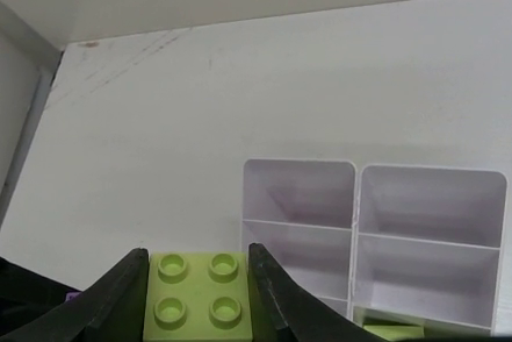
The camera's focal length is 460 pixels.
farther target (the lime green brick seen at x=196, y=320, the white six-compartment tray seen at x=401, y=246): The white six-compartment tray.
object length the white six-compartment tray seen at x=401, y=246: 8 inches.
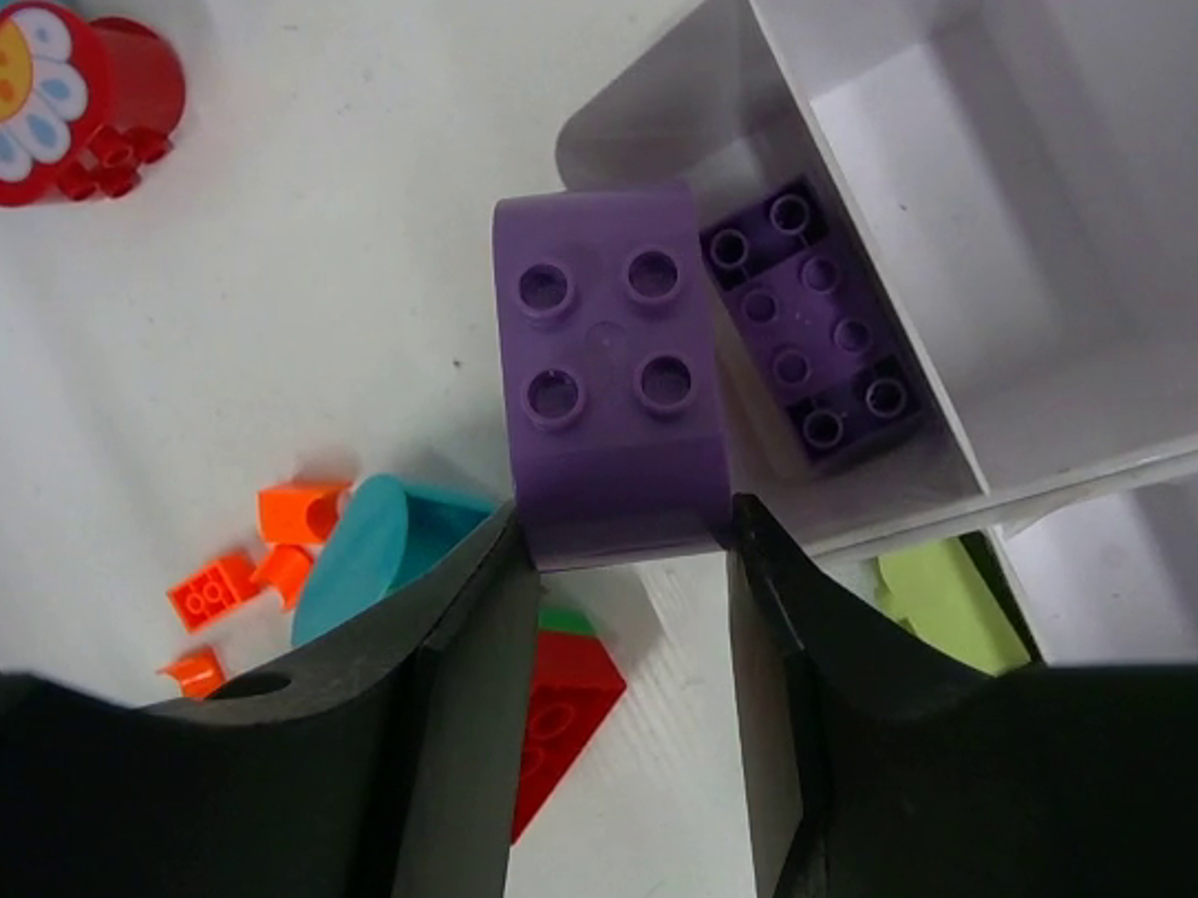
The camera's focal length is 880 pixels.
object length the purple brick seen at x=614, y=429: 2 inches.
